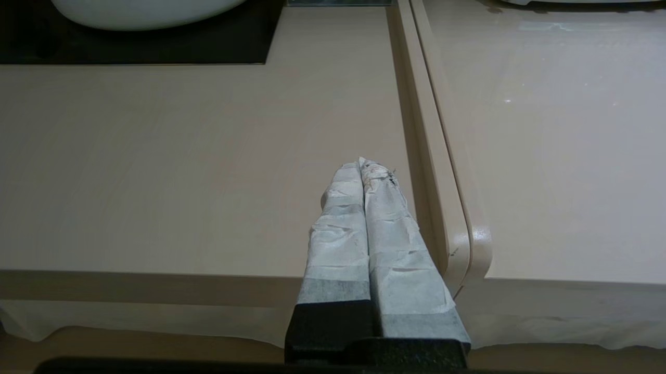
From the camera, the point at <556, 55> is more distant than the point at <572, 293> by 14.6 centimeters.
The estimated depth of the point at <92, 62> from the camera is 37.3 centimeters.
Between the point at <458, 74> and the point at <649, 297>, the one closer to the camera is the point at <649, 297>.
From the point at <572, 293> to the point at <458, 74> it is 22.5 centimeters.
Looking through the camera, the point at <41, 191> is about 25.2 centimeters away.
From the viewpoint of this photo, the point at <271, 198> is 24.1 centimeters away.
